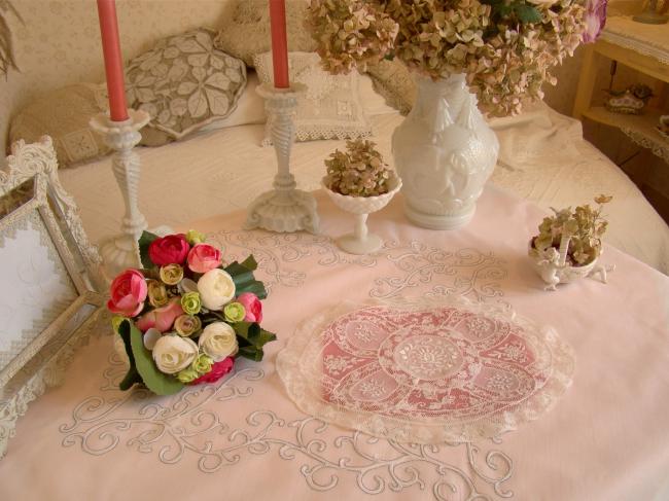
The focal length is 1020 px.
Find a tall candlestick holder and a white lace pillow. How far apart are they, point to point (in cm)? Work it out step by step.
Tall candlestick holder: at (128, 187), depth ≈ 141.3 cm
White lace pillow: at (185, 82), depth ≈ 257.4 cm
Gap across the image ≈ 35.0 cm
Depth gap = 257.4 − 141.3 = 116.1 cm
Distance = √(gap across the image² + depth gap²) = √(35.0² + 116.1²) = 121.3 cm
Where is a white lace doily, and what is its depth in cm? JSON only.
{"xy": [425, 368], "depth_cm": 131.3}
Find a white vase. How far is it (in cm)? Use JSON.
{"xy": [444, 154], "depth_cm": 152.6}
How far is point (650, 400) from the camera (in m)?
1.255
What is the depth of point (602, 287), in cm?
145.5
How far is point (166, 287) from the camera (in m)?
1.281
